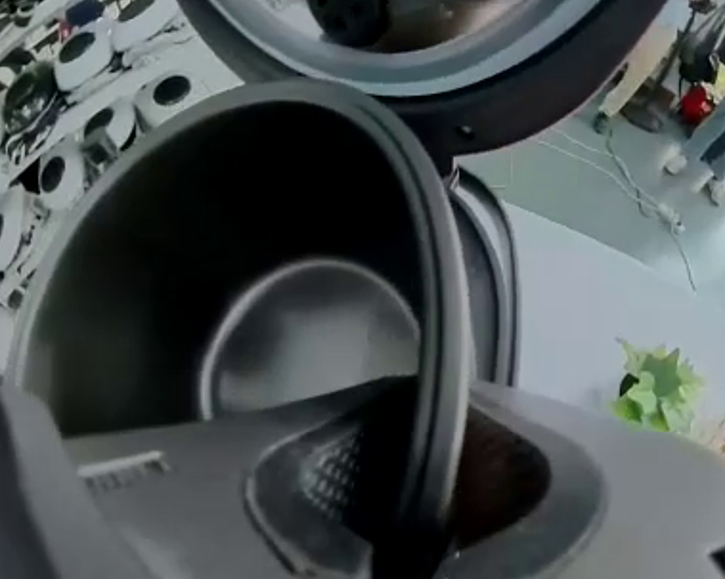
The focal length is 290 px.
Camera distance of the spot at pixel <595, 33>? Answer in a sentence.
Looking through the camera, the spot at pixel <595, 33> is about 0.047 meters away.

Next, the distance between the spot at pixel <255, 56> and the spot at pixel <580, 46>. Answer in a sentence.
The 3D distance between the spot at pixel <255, 56> and the spot at pixel <580, 46> comes to 0.179 meters.

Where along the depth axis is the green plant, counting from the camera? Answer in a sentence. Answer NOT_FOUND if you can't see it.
The camera is separated from the green plant by 0.168 meters.

